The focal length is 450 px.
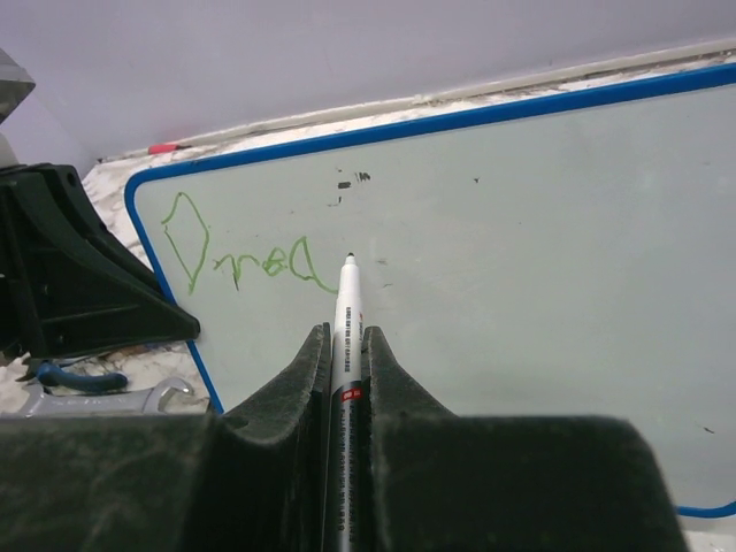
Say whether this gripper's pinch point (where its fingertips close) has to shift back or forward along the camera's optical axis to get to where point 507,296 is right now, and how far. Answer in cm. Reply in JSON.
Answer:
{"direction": "forward", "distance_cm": 6.1}

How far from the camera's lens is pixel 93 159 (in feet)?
2.738

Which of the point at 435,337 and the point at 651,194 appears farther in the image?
the point at 435,337

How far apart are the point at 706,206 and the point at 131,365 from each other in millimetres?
475

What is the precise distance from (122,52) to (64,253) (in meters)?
0.554

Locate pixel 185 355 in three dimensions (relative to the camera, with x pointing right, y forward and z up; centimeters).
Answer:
(-17.9, 43.2, -7.4)

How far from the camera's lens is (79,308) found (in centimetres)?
24.9

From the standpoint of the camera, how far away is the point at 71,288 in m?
0.243

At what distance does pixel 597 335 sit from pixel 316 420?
0.165m

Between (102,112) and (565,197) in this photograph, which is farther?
(102,112)

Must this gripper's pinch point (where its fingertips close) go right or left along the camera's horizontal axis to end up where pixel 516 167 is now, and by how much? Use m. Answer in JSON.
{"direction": "right", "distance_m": 0.065}

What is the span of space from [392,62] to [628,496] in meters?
0.626

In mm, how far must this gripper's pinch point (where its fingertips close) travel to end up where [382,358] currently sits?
35

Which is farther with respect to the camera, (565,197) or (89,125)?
(89,125)

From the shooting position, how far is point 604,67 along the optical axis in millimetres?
515

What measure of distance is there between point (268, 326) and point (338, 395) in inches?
5.98

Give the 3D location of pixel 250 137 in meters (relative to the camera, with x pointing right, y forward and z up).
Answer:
(-0.181, 0.671, 0.212)

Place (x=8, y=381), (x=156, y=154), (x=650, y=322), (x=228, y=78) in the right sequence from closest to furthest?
(x=650, y=322)
(x=8, y=381)
(x=228, y=78)
(x=156, y=154)

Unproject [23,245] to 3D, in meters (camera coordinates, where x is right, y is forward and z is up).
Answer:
(-0.176, 0.225, 0.017)

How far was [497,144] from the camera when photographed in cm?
18.2

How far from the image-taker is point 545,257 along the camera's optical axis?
197 millimetres

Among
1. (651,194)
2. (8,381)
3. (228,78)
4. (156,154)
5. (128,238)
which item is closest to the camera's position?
(651,194)

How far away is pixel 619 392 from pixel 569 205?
99 mm

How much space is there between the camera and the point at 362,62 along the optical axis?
1.933ft

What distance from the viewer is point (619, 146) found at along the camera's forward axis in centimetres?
17.1

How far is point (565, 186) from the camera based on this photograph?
183 mm

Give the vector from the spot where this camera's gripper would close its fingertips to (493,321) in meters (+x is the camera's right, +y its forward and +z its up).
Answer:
(0.065, 0.069, -0.001)
